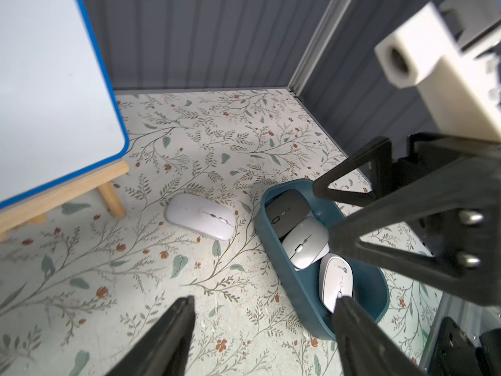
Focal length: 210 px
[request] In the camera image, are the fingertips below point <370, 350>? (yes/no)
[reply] No.
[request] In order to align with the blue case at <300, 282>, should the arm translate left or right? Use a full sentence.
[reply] In this image, the blue case sits on the gripper's right.
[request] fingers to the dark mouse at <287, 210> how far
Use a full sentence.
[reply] The distance separating the dark mouse at <287, 210> from the fingertips is 28.1 centimeters.
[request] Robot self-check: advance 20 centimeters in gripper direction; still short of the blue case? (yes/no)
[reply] no
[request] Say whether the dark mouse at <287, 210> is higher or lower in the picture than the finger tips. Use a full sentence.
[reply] In the picture, the dark mouse at <287, 210> appears higher than the finger tips.
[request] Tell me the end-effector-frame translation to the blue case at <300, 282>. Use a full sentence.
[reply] Using the gripper's own axes, the move from the fingertips to the blue case at <300, 282> is 5.3 centimeters right, 15.1 centimeters down and 14.0 centimeters forward.
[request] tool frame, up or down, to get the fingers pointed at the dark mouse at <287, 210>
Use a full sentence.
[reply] In the tool frame, the vertical direction toward the dark mouse at <287, 210> is down.
